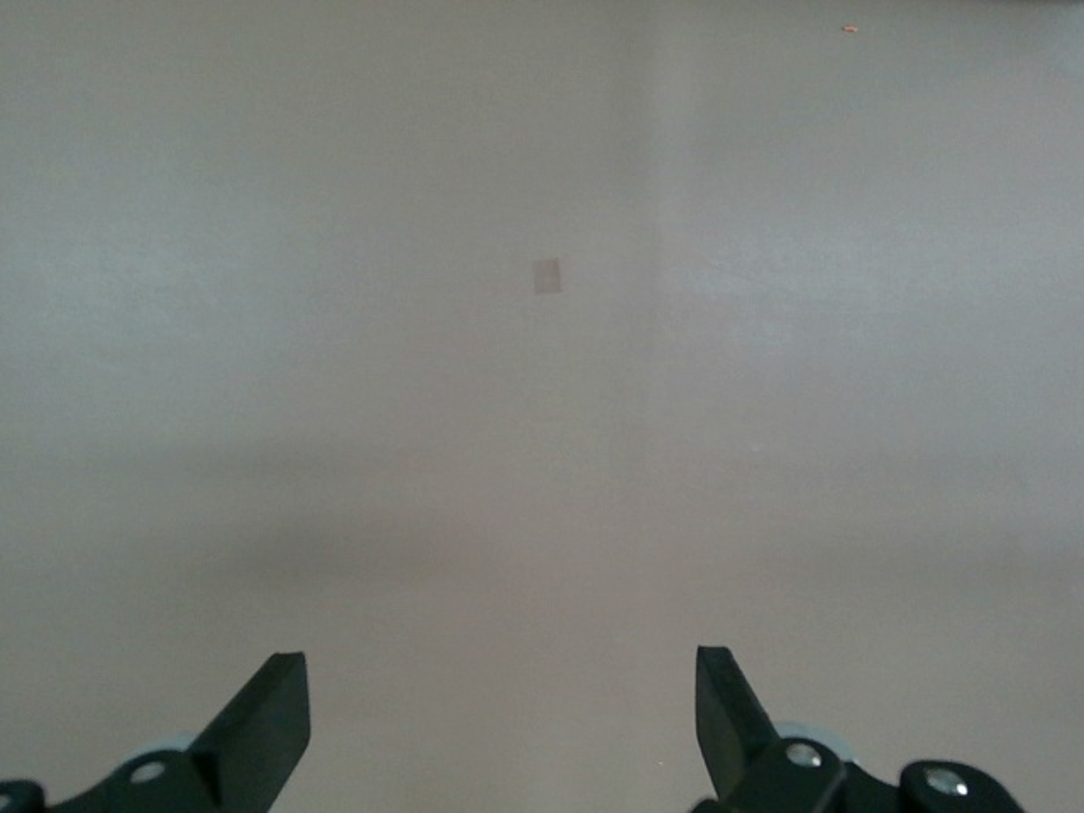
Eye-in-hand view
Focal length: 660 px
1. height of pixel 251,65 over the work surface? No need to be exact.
0 cm
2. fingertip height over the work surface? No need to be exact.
43 cm
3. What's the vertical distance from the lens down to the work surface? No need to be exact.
59 cm
